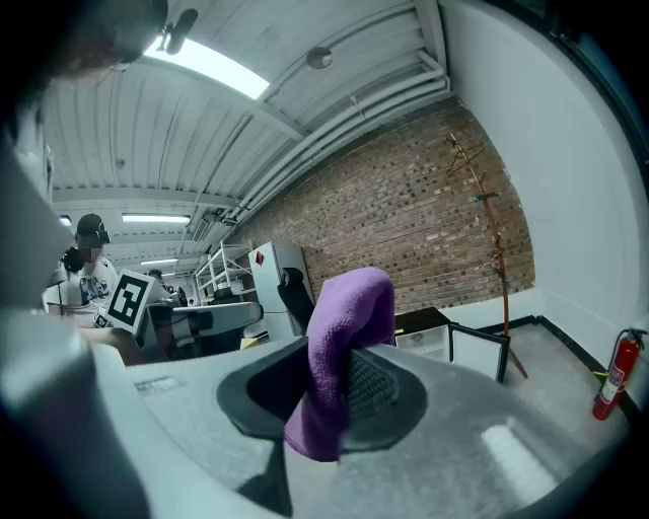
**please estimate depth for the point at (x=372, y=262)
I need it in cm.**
around 166 centimetres

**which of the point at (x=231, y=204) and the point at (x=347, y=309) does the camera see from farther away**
the point at (x=231, y=204)

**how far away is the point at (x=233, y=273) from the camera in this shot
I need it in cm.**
around 265 centimetres

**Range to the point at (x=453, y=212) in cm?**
around 116 centimetres

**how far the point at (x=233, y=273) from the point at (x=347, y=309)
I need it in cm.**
around 311 centimetres

